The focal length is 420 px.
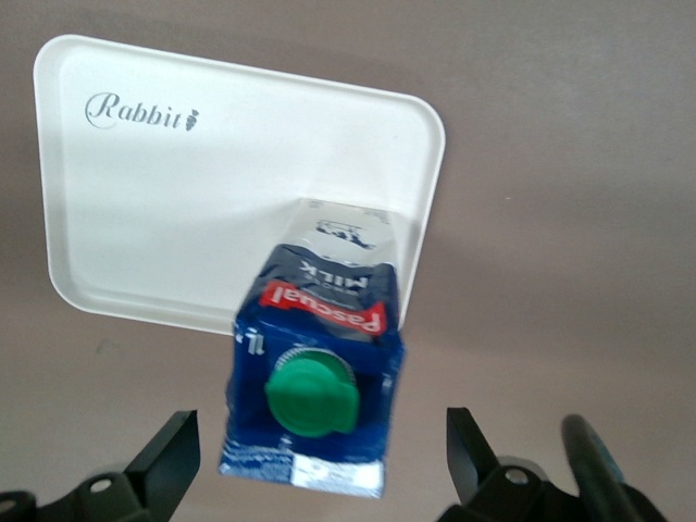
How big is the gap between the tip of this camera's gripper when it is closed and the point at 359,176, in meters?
0.21

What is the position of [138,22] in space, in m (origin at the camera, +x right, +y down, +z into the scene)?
(-0.152, -0.172, 0.298)

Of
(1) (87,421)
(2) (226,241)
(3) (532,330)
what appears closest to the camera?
(2) (226,241)

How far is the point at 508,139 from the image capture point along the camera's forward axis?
1.058 ft

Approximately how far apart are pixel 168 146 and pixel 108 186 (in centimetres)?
6.2

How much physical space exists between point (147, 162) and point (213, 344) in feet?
0.55

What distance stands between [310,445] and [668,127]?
0.35 meters

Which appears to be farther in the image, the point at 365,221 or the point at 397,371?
the point at 365,221

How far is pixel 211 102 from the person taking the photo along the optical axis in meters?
0.31

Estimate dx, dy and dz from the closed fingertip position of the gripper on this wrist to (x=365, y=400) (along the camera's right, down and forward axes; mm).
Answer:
(17, -6, 1)

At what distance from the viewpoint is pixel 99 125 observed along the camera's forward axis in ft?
1.04

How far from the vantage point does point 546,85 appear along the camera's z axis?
0.31 metres

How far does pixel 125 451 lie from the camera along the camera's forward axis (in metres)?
0.44

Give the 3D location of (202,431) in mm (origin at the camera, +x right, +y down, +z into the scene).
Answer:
(-150, 171, 424)

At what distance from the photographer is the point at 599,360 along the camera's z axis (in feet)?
1.27

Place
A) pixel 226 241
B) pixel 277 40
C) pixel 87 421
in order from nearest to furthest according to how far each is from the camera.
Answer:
pixel 277 40 < pixel 226 241 < pixel 87 421

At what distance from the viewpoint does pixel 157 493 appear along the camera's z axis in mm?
117

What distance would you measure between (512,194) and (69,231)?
0.37m

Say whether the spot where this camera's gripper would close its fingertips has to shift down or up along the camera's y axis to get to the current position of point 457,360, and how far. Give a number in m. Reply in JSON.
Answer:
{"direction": "down", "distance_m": 0.031}

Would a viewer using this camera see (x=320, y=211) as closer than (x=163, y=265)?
Yes

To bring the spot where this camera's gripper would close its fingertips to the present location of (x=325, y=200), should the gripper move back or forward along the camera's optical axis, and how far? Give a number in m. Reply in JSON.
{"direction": "forward", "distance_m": 0.171}

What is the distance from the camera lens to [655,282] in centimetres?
36.0

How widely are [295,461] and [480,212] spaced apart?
247mm

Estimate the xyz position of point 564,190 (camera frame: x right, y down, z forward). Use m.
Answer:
(0.171, -0.058, 0.335)

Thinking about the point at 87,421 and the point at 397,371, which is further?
the point at 87,421

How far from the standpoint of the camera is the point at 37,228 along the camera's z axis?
35.1cm

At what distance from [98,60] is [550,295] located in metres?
0.40
